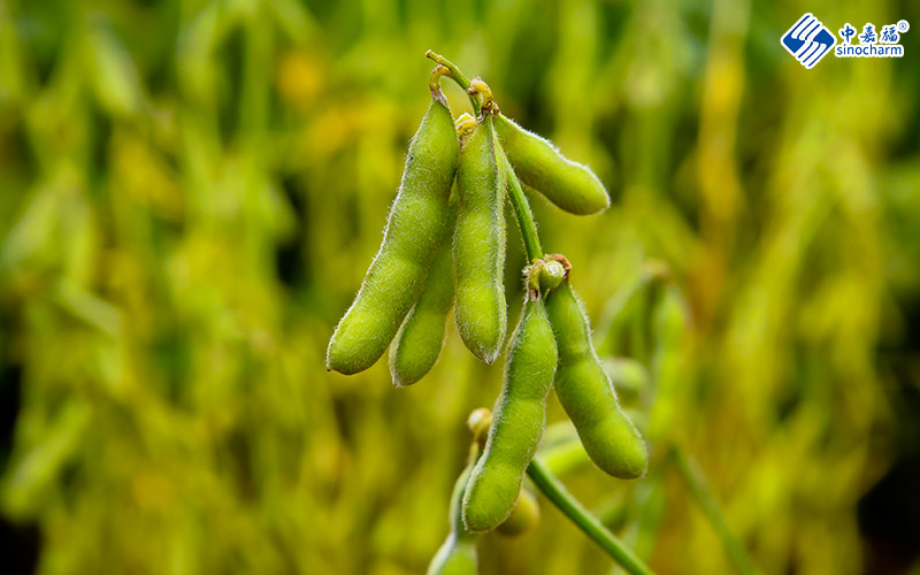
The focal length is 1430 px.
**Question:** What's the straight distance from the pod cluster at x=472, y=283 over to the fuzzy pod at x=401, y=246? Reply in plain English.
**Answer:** Approximately 1.4 cm.

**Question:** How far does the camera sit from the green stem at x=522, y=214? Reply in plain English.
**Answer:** Maybe 24.9 cm.

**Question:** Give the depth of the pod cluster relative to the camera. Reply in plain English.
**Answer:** Somewhere near 24.1 cm.

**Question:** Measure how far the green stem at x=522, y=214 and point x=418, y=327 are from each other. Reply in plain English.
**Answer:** About 2.7 cm.

